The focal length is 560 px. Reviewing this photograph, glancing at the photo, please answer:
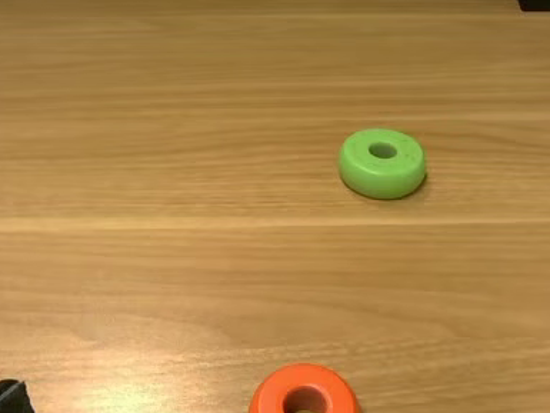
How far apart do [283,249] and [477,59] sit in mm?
280

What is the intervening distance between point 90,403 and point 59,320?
0.049 m

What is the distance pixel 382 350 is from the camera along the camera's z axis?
250 mm

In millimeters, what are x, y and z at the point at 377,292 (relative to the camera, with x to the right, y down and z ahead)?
(51, 43, 276)

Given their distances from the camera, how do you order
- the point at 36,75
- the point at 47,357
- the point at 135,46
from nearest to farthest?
the point at 47,357 < the point at 36,75 < the point at 135,46

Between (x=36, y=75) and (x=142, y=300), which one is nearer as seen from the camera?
(x=142, y=300)

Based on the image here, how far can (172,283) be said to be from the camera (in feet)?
0.919

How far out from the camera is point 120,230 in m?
0.309

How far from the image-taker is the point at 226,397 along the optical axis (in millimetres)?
233

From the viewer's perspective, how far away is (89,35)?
49.5 cm

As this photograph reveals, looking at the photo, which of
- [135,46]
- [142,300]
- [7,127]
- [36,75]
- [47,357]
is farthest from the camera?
[135,46]

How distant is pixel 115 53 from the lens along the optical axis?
46.9 cm

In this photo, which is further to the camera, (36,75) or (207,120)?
(36,75)

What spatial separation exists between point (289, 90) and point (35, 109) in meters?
0.184

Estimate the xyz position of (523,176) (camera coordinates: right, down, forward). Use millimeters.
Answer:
(157, -19, 347)

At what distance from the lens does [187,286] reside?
0.916ft

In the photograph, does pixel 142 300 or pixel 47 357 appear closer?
pixel 47 357

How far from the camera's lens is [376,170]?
1.049 feet

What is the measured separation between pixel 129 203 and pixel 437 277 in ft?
0.581

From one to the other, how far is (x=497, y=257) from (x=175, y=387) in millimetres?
178

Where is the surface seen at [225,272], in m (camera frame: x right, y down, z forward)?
(-0.025, 0.034, 0.286)

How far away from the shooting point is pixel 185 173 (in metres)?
0.347

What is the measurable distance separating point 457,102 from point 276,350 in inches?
10.13
